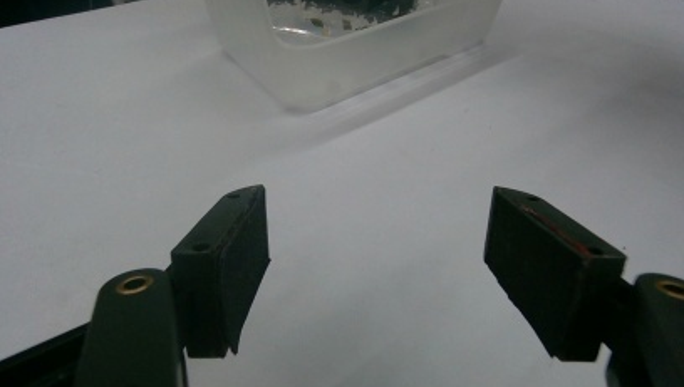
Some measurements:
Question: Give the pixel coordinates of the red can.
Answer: Not in view

Question: In this picture, how far from the camera is the tub at pixel (356, 52) (metres)? A rough figure will do.
Answer: 0.23m

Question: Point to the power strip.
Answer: No power strip in view

Question: Range to the surface at (341, 84) (metres)? A rough figure will do.
Answer: 0.25m

